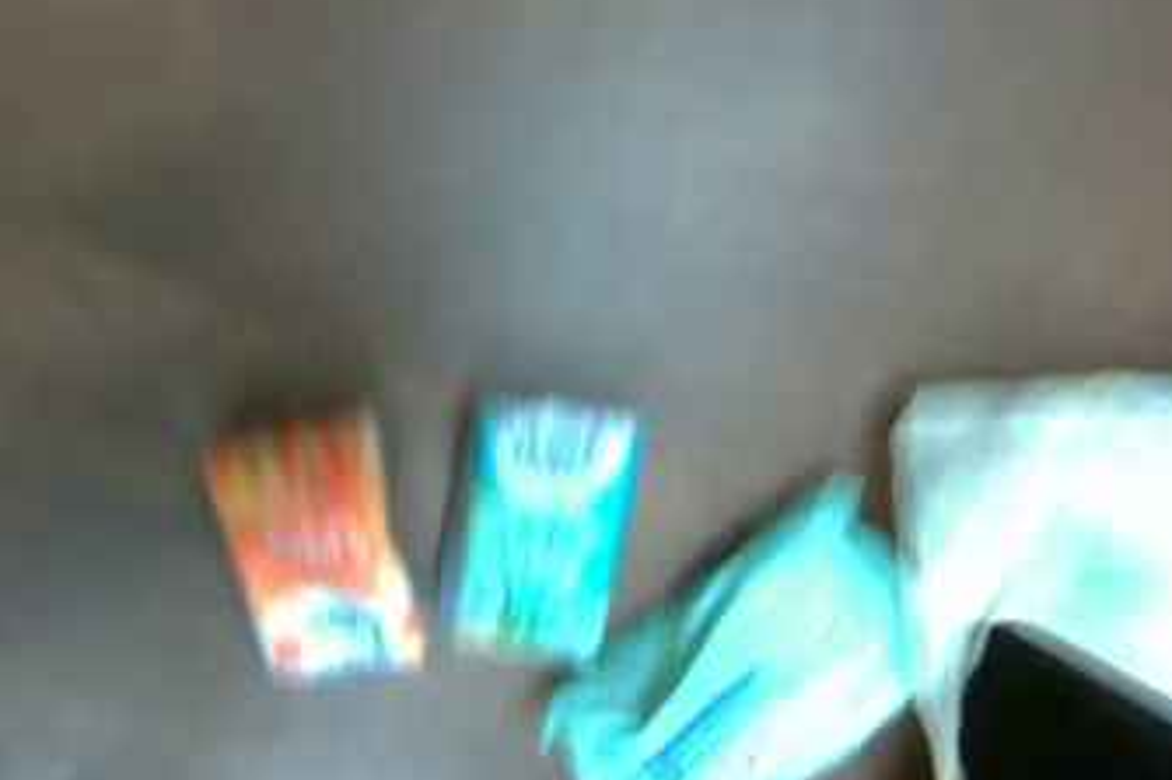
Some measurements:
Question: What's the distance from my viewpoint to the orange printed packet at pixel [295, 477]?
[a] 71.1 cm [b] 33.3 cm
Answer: b

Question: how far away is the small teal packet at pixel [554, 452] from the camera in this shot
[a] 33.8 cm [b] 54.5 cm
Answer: a

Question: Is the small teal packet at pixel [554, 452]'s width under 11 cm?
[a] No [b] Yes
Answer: b

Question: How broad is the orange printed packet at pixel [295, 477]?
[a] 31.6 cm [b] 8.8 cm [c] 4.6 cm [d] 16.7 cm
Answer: c

